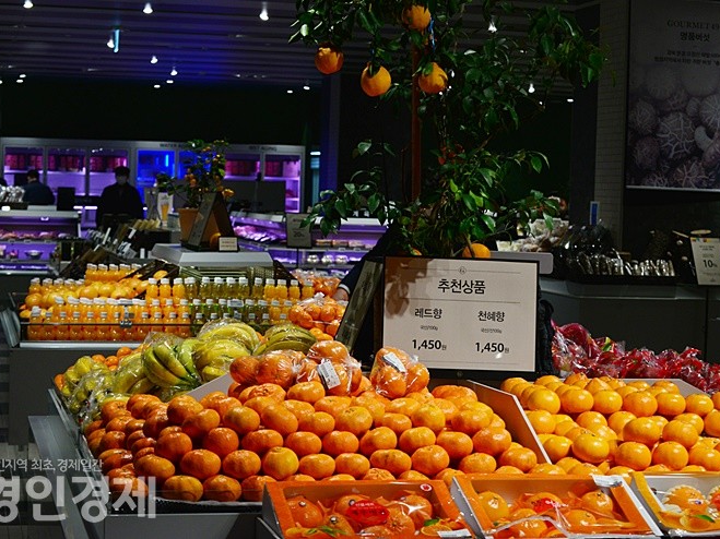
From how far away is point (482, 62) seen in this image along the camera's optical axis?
3.34 m

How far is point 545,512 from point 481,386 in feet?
2.96

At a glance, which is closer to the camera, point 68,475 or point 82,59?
point 68,475

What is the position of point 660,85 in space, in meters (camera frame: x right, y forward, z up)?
(2.50, 9.50, 1.53)

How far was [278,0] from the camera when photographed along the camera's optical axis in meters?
12.0

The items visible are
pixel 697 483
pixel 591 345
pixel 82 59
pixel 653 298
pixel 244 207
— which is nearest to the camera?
pixel 697 483

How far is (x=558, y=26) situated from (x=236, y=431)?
151 cm

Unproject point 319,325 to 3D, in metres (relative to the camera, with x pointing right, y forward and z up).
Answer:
(-0.18, 5.07, -0.25)

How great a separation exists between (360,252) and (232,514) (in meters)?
10.2

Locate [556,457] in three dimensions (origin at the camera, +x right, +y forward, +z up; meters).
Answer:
(0.50, 2.94, -0.48)

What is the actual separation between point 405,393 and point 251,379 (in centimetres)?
42

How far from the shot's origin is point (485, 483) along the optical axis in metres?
2.57

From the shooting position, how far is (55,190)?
2150 centimetres

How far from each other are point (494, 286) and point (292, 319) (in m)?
1.91

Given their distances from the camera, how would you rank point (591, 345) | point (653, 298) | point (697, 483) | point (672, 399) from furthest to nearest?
point (653, 298) > point (591, 345) > point (672, 399) > point (697, 483)

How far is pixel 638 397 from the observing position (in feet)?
10.6

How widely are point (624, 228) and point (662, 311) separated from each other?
38.9 inches

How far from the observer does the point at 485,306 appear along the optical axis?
11.3 ft

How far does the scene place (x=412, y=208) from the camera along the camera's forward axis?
339 centimetres

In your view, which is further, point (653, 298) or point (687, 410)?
point (653, 298)

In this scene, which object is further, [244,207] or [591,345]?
[244,207]

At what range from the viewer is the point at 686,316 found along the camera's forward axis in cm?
896

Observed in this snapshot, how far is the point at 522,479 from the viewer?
258 centimetres
